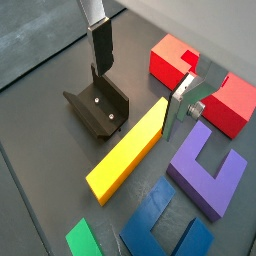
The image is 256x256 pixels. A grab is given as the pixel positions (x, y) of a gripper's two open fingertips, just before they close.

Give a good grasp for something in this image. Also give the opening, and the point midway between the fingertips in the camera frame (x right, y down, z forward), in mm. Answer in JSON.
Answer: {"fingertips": [[166, 189], [205, 162]], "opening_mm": 90, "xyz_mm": [114, 67, 288]}

